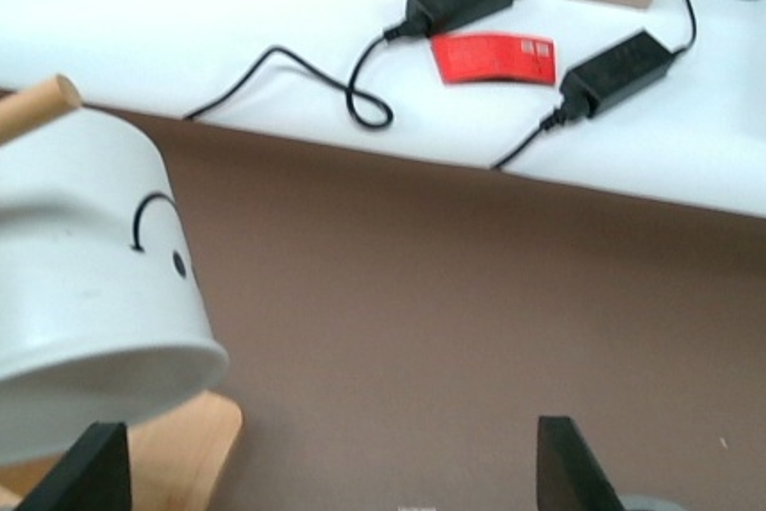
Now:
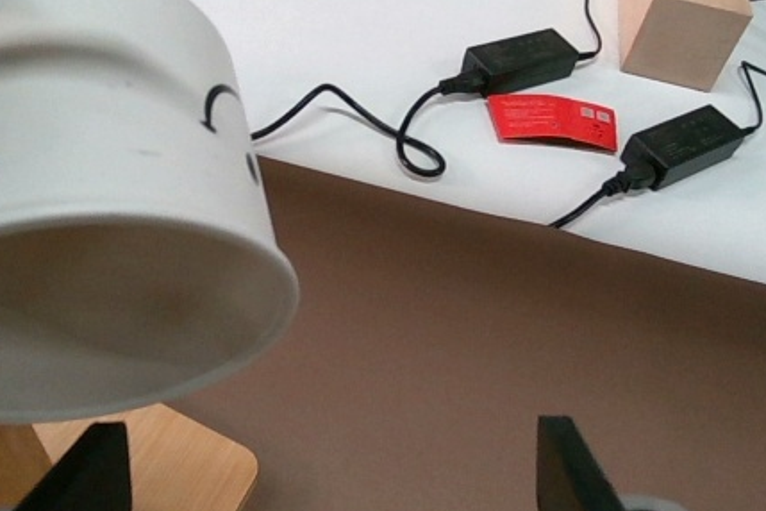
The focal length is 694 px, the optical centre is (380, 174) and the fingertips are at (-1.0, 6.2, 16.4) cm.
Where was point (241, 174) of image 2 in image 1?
[169, 280]
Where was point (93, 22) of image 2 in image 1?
[34, 179]
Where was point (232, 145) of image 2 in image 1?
[159, 258]
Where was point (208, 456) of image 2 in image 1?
[198, 413]
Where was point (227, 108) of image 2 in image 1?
[154, 217]
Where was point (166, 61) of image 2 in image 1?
[97, 199]
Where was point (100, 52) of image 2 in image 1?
[43, 208]
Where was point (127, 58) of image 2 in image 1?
[65, 207]
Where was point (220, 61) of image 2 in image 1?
[146, 171]
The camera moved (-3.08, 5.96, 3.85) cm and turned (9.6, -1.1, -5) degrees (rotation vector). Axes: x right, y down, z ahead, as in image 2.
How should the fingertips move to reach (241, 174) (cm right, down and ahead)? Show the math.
In image 1: (169, 280)
Lens distortion: small
With the camera's turn undone = (169, 280) rotated by (-9.6, 1.1, 5) degrees = (162, 383)
Parallax in y = 383 − 174 = 209 px
Pixels from centre = 383 − 174 = 209 px
Depth = (focal length × move down − pixels from centre × move ahead) / parallax = (694 × 5.96 − 209 × 3.85) / 209 = (4136.24 − 804.65) / 209 = 3331.59 / 209 = 15.9 cm
Right of the camera = (x − centre x) × depth / focal length = (241 − 380) × 15.9 / 694 = -3.2 cm
Down from the camera = (y − centre y) × depth / focal length = (174 − 174) × 15.9 / 694 = 0.0 cm
Offset = (right, down, depth) − fingertips = (-3.2, 0.0, 15.9) − (-1.0, 6.2, 16.4) = (-2.2, -6.2, -0.5) cm
Between the fingers? no
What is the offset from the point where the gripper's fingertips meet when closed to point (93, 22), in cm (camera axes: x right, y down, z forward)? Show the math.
In image 1: (34, 179)
Lens distortion: small
With the camera's turn undone = (34, 179) rotated by (-9.6, 1.1, 5) degrees = (42, 266)
Parallax in y = 266 − 22 = 244 px
Pixels from centre = 266 − 174 = 92 px
Depth = (focal length × move down − pixels from centre × move ahead) / parallax = (694 × 5.96 − 92 × 3.85) / 244 = (4136.24 − 354.2) / 244 = 3782.04 / 244 = 15.5 cm
Right of the camera = (x − centre x) × depth / focal length = (93 − 380) × 15.5 / 694 = -6.4 cm
Down from the camera = (y − centre y) × depth / focal length = (22 − 174) × 15.5 / 694 = -3.4 cm
Offset = (right, down, depth) − fingertips = (-6.4, -3.4, 15.5) − (-1.0, 6.2, 16.4) = (-5.4, -9.6, -0.9) cm
Between the fingers? no
